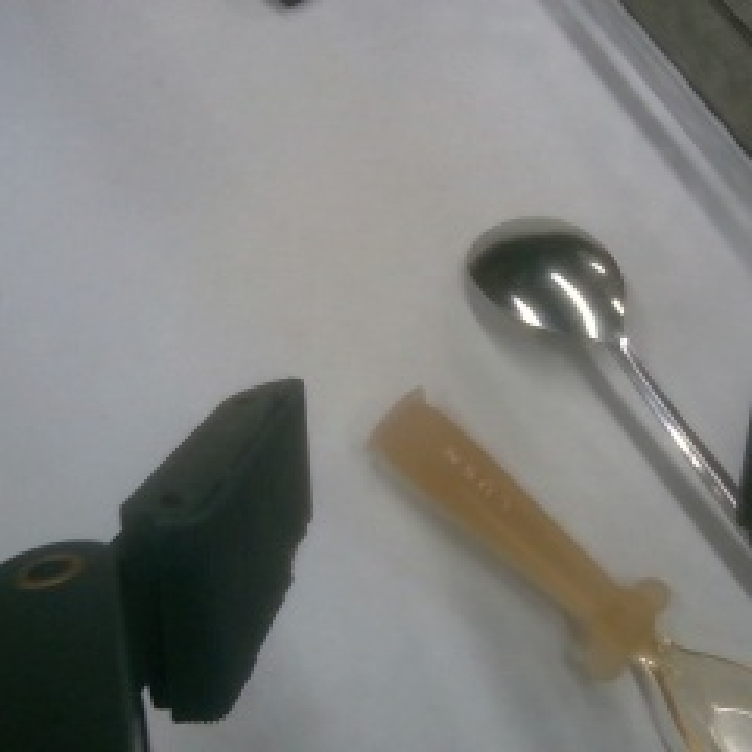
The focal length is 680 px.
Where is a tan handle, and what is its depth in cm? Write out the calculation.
Location: (424, 446)
Opposite edges: (402, 399), (651, 651)
Apparent size = √((651 - 402)² + (651 - 399)²) = 354 px
Actual size ≈ 8.1 cm
Distance = focal length × actual size / apparent size = 680 × 8.1 / 354 = 15.6 cm
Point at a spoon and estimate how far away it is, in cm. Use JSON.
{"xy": [728, 709], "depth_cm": 15.8}
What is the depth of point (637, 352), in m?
0.19
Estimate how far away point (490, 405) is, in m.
0.18
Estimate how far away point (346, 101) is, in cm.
21.9
